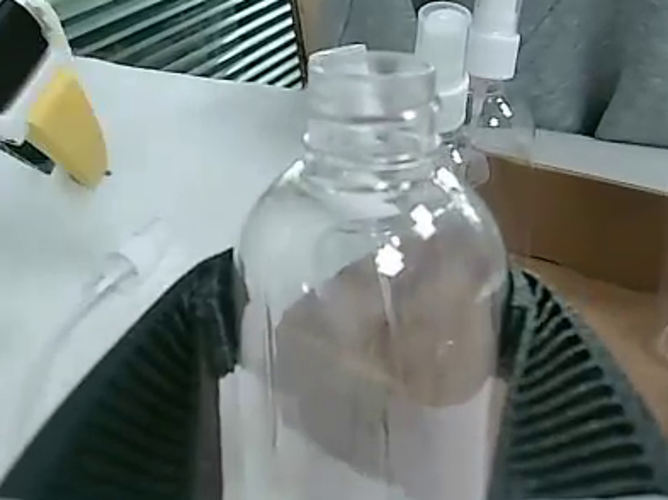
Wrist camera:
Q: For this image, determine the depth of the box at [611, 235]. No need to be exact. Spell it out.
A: thirty-two centimetres
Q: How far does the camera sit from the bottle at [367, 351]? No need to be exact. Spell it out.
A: twelve centimetres
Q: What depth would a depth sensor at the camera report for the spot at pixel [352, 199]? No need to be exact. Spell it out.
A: twelve centimetres
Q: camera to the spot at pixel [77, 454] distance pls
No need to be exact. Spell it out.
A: nine centimetres
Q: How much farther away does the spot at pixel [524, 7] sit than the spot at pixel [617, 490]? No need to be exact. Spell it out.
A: thirty-four centimetres
